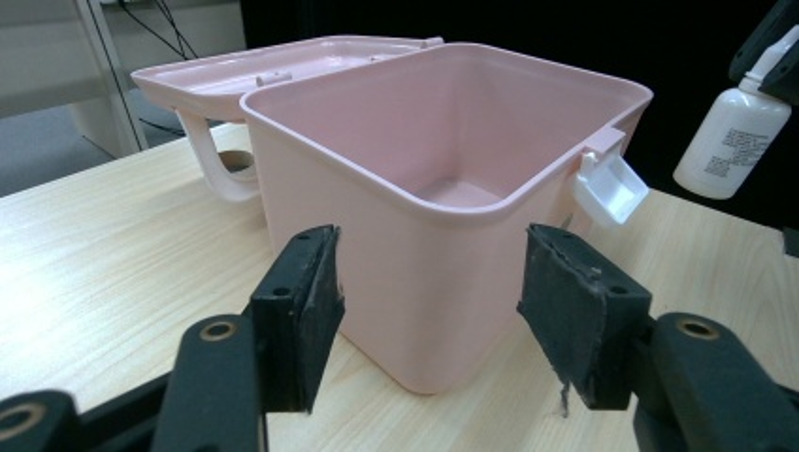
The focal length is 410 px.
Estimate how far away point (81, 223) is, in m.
0.325
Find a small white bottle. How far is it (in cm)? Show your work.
Pixel: (747, 117)
Edge pixels: (723, 93), (776, 131)
Apparent size = sqrt((776 - 723)^2 + (131 - 93)^2) = 65 px
Physical size: about 3.1 cm
Depth = focal length * physical size / apparent size = 410 * 3.1 / 65 = 19.6 cm
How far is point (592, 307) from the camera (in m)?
0.071
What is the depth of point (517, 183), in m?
0.361
